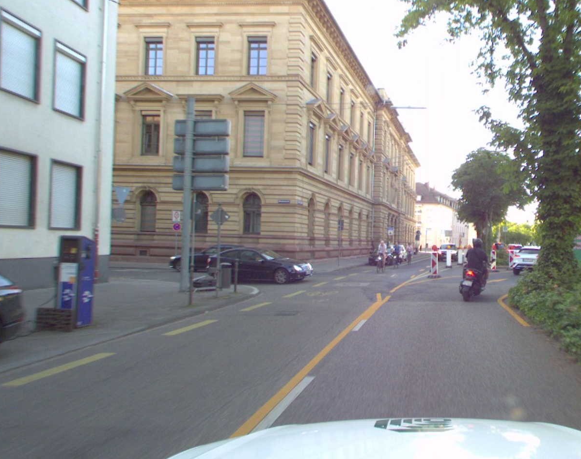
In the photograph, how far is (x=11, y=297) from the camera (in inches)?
302

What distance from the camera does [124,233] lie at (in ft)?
104

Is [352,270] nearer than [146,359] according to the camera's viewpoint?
No

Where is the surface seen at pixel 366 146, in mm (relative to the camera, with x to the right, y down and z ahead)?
(7253, -7649, 43643)

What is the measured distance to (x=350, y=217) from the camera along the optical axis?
3995cm

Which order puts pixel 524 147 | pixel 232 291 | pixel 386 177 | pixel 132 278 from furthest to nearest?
pixel 386 177 > pixel 132 278 > pixel 232 291 > pixel 524 147

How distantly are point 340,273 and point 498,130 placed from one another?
592 inches

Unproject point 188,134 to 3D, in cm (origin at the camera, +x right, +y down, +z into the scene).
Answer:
(-285, -283, 1551)

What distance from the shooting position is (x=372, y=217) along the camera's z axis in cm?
4874

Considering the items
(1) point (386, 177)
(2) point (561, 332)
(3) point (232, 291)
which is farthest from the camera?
(1) point (386, 177)

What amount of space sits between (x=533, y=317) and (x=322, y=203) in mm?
25273

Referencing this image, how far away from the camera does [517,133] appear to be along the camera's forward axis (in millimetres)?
11482

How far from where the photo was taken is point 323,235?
110 feet

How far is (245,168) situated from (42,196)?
1455 cm

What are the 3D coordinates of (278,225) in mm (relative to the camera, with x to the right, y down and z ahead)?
(-411, -218, 28810)

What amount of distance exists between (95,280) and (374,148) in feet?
137

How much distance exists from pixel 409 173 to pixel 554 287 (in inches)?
2773

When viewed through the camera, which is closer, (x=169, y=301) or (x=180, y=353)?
(x=180, y=353)

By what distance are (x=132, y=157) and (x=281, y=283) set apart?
1682 centimetres

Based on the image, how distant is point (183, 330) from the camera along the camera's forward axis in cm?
958

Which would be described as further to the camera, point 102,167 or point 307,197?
point 307,197

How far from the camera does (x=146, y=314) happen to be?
1125cm

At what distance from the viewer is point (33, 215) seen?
15.3 m
